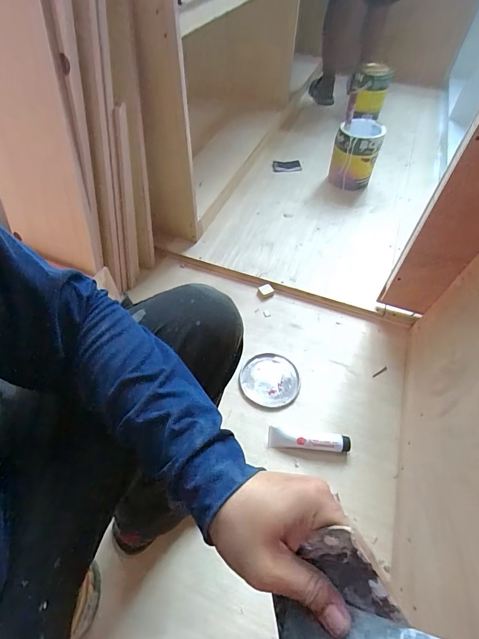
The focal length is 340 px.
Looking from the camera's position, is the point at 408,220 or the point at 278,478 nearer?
the point at 278,478

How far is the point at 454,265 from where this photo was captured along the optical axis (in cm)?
72.4

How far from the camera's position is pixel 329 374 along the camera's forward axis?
32.80 inches

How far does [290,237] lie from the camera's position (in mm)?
1051

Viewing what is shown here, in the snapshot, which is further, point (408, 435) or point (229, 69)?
point (229, 69)

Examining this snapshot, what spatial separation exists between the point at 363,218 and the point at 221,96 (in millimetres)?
598

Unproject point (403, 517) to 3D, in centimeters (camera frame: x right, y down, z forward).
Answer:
(30.6, 36.9, 62.6)

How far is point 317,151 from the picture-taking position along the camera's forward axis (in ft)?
3.876

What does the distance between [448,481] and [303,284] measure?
576 millimetres

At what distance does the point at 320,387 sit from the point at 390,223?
2.164 ft

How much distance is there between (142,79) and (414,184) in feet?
3.372

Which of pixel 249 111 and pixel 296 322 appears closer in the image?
pixel 296 322

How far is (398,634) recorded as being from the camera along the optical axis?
202 millimetres

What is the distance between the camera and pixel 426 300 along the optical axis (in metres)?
0.813

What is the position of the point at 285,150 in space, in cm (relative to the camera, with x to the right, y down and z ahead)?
(17.4, -63.6, 126.1)

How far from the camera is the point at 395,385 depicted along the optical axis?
2.672ft

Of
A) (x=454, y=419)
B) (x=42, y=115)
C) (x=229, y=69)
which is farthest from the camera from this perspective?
(x=229, y=69)

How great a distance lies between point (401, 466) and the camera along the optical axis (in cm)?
69.4

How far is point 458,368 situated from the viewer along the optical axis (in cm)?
61.3

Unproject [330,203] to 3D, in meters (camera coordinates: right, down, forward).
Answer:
(0.318, -0.404, 1.170)

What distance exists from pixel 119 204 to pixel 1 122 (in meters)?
0.308

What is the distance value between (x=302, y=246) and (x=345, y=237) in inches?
6.04

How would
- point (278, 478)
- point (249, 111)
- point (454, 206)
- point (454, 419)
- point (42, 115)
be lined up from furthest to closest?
point (249, 111) > point (42, 115) > point (454, 206) > point (454, 419) > point (278, 478)
